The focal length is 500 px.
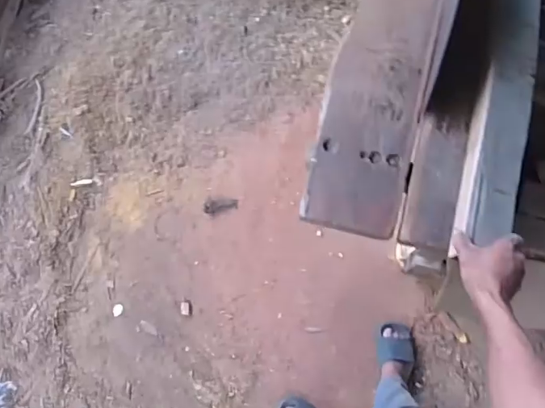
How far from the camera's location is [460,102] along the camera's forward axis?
79.3 centimetres

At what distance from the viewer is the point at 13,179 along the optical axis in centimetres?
163.6

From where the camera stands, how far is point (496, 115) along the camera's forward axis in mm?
699

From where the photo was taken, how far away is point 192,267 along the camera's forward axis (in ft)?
4.852

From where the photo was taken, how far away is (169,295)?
1475 mm

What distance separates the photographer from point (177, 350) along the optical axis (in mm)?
1443

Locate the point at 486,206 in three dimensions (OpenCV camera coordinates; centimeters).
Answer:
(30.1, 0.2, 65.8)

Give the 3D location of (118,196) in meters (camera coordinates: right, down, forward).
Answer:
(-0.517, -0.029, 1.606)

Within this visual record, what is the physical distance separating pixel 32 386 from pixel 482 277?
1478 mm

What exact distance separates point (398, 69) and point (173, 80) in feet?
3.602

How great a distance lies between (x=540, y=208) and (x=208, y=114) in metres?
1.183

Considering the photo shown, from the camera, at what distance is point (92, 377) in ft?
4.774

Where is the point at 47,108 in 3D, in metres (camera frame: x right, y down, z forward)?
(-0.847, -0.352, 1.688)

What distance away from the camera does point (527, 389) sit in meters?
0.423

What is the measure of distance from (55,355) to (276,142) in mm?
1010

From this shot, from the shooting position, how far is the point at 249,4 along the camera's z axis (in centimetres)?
171.1
